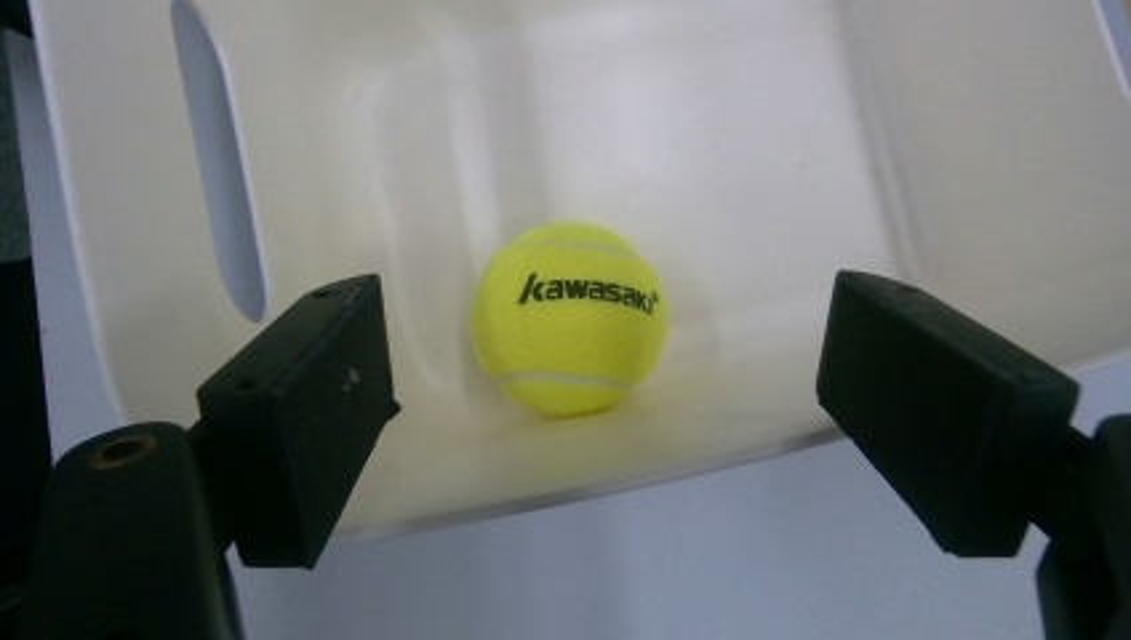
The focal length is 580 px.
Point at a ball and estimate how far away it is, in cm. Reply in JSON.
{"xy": [572, 318], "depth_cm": 17.6}
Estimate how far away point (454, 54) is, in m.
0.243
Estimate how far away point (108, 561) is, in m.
0.051
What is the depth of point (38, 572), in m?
0.050
